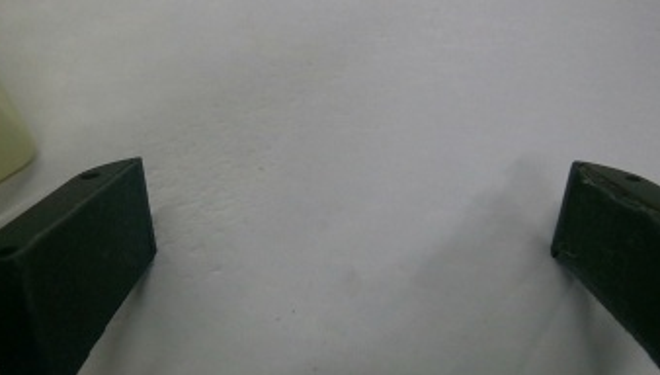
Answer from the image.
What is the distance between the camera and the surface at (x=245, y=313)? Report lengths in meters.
0.090 meters.
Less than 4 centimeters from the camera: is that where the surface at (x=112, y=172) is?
No
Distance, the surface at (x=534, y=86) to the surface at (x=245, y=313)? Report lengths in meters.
Straight line: 0.096 meters.
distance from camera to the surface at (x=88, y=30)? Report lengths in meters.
It's 0.122 meters away.
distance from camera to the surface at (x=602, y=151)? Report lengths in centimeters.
About 10.9 centimeters from the camera.
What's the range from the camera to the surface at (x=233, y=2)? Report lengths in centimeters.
Somewhere near 12.7 centimeters.
